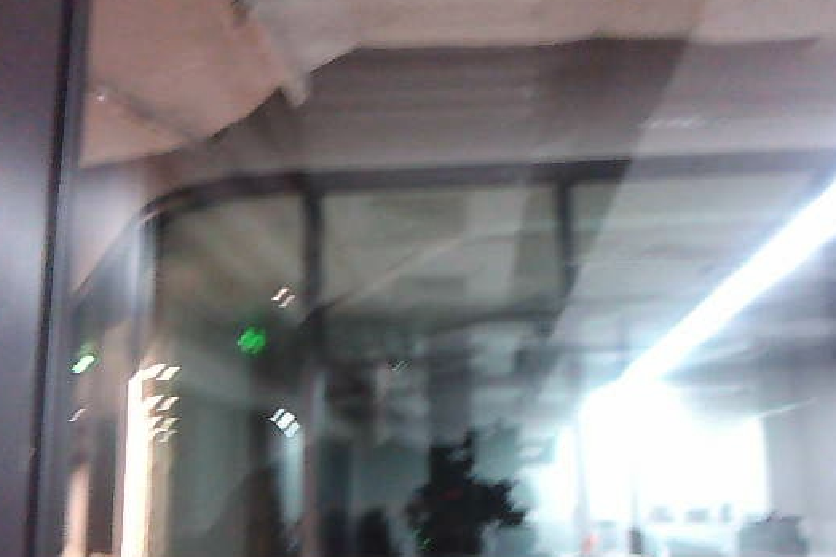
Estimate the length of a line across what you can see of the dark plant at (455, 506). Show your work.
True size ~ 33.5 cm
Edge pixels: (429, 471), (484, 546)
Size in the image = sqrt((484 - 429)**2 + (546 - 471)**2) = 93 px
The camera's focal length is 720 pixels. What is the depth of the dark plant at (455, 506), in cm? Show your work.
Distance from the camera = focal length * true size / size in the image = 720 * 33.5 / 93 = 259.4 cm
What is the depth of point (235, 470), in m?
2.801
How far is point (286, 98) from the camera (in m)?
2.076
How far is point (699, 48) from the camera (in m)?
2.001
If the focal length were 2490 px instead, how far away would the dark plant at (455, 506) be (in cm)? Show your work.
Distance from the camera = focal length * true size / size in the image = 2490 * 33.5 / 93 = 896.9 cm
